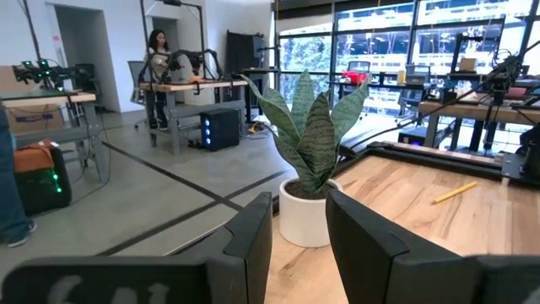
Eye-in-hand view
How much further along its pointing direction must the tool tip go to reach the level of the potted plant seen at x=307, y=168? 10 in
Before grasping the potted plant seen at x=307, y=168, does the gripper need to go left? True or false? false
